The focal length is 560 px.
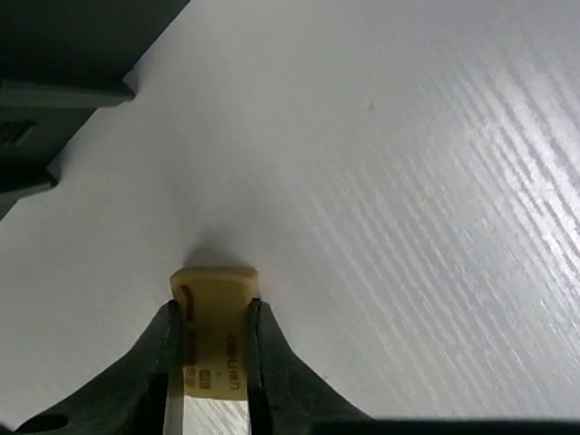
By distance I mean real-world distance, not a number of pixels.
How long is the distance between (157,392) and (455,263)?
0.088 metres

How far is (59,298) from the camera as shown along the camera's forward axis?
153 millimetres

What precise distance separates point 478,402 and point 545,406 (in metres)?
0.017

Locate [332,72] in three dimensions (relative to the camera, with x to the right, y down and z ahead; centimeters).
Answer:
(1.0, -3.5, 13.9)

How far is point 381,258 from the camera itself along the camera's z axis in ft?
0.478

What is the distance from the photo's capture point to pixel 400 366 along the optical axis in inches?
5.93

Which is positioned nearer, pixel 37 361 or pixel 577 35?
pixel 577 35

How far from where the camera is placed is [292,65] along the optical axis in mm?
139

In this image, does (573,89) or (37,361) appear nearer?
(573,89)

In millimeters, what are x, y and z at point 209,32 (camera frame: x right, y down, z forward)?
(-20, -46, 138)

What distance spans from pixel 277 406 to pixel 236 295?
61mm

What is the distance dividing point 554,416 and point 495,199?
0.061 m

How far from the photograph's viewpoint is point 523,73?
136 millimetres

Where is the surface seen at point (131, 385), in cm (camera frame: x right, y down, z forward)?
(-2.5, 2.7, 8.6)

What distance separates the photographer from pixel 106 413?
0.074 meters

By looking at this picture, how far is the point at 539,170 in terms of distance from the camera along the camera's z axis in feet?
0.459

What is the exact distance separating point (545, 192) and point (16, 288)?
0.473 feet

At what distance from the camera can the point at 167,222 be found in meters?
0.147

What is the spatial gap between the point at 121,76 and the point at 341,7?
5.6cm

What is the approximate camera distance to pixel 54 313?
0.505 feet
